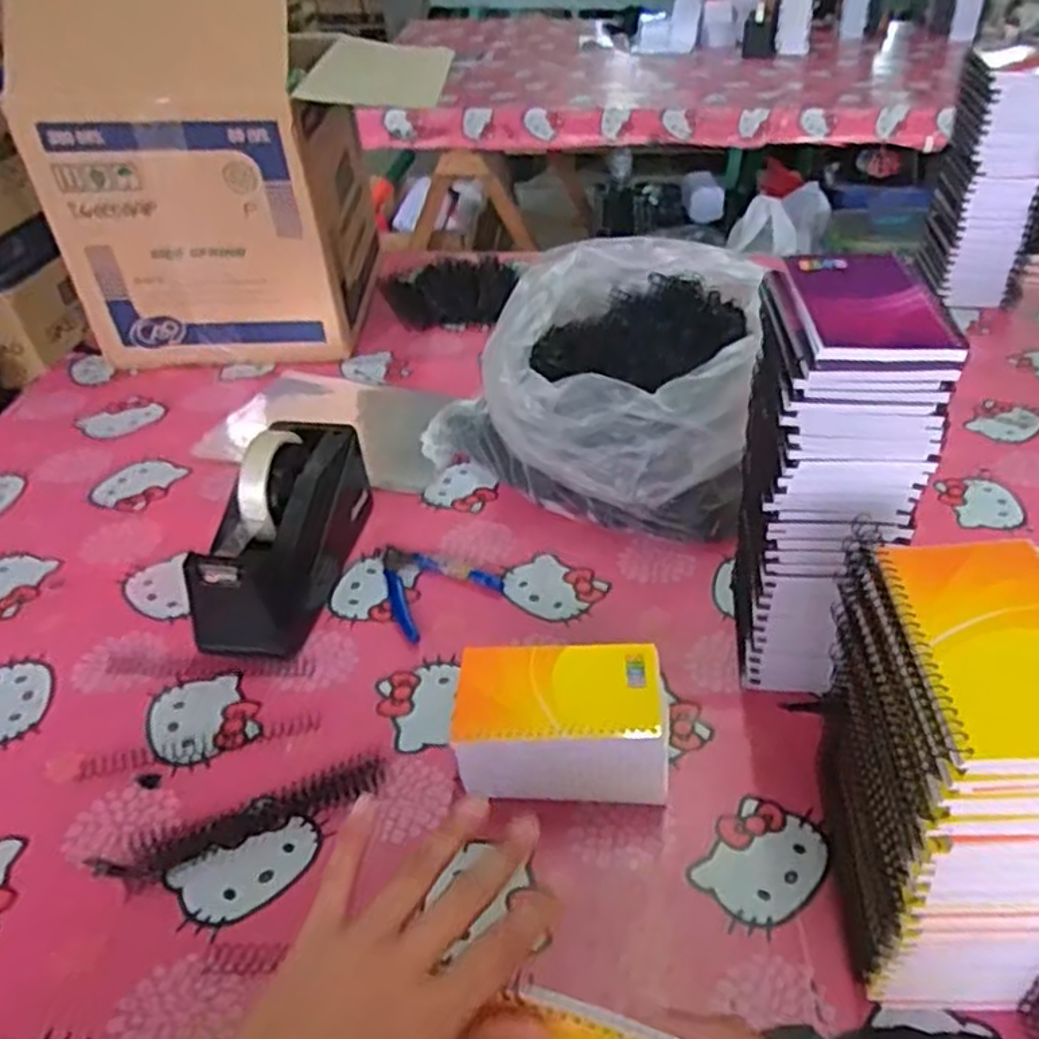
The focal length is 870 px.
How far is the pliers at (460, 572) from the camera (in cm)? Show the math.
Opposite edges: (386, 594), (504, 594)
Actual size across the view ~ 9.8 cm
Size in pixels = 504 - 386 = 118 px
Distance from the camera = focal length * actual size / size in pixels = 870 * 9.8 / 118 = 72.3 cm
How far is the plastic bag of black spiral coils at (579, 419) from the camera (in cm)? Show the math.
Opposite edges: (423, 436), (745, 436)
Actual size across the view ~ 32.5 cm
Size in pixels = 745 - 423 = 322 px
Distance from the camera = focal length * actual size / size in pixels = 870 * 32.5 / 322 = 87.8 cm
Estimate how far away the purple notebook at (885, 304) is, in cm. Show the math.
Opposite edges: (785, 262), (964, 361)
Actual size across the view ~ 12.1 cm
Size in pixels = sqrt((964 - 785)**2 + (361 - 262)**2) = 205 px
Distance from the camera = focal length * actual size / size in pixels = 870 * 12.1 / 205 = 51.4 cm
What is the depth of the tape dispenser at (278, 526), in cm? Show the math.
Opposite edges: (348, 425), (218, 656)
Actual size across the view ~ 21.2 cm
Size in pixels = sqrt((348 - 218)**2 + (656 - 425)**2) = 265 px
Distance from the camera = focal length * actual size / size in pixels = 870 * 21.2 / 265 = 69.6 cm
